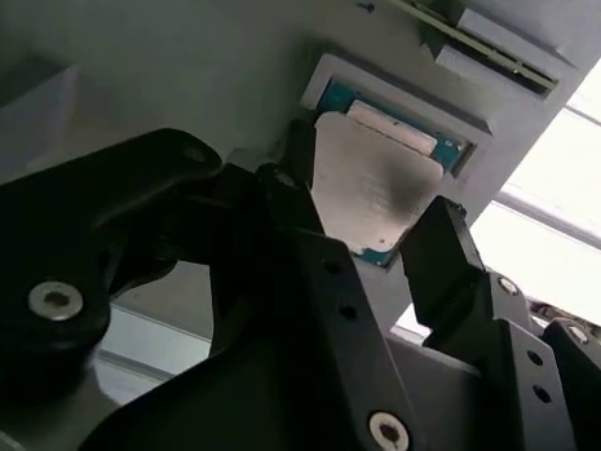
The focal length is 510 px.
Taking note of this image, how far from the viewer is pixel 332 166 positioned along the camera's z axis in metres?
0.157

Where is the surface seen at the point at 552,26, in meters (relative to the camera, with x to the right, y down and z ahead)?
(0.072, -0.057, 0.140)

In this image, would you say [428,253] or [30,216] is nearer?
[30,216]

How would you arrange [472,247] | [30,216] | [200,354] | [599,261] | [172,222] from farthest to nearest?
[200,354] → [599,261] → [472,247] → [172,222] → [30,216]

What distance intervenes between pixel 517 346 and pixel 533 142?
91 millimetres

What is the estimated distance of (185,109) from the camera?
0.168 meters

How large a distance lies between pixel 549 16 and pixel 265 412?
0.435 ft

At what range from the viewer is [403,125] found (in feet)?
0.491

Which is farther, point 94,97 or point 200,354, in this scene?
point 200,354

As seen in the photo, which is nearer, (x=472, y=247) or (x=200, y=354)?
(x=472, y=247)

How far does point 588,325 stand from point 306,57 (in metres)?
0.164

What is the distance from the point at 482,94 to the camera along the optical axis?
0.153 metres

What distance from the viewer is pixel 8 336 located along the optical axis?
0.199 feet

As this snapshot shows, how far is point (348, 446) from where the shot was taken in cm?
6.1

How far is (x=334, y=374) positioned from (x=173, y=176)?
0.174 ft

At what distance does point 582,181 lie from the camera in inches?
6.84

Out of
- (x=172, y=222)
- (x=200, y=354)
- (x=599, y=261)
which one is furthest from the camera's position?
(x=200, y=354)

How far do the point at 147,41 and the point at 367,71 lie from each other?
68 mm

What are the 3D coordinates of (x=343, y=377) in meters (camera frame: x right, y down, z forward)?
(0.006, 0.020, 0.068)

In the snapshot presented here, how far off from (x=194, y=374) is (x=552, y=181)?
0.492ft

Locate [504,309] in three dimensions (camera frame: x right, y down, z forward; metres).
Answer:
(0.045, 0.019, 0.111)

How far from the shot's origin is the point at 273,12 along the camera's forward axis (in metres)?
0.148

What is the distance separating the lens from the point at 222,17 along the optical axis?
15.1 centimetres
